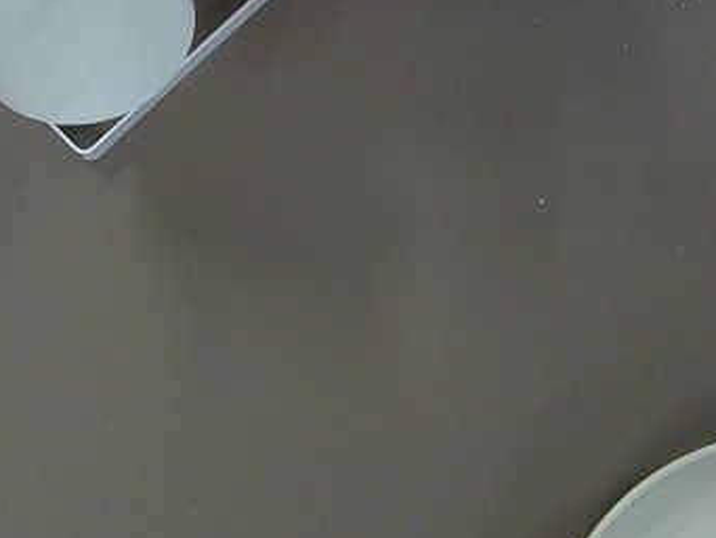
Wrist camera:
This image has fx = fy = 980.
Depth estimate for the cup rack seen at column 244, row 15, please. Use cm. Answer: 41 centimetres from the camera.
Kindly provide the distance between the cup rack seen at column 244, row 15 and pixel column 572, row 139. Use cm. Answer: Best guess: 15 centimetres.
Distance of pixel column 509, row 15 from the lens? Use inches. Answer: The camera is 16 inches from pixel column 509, row 15.
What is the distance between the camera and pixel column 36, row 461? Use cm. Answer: The camera is 39 centimetres from pixel column 36, row 461.
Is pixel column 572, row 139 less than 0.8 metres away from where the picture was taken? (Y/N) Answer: Y
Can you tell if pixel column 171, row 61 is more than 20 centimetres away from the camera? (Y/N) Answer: Y
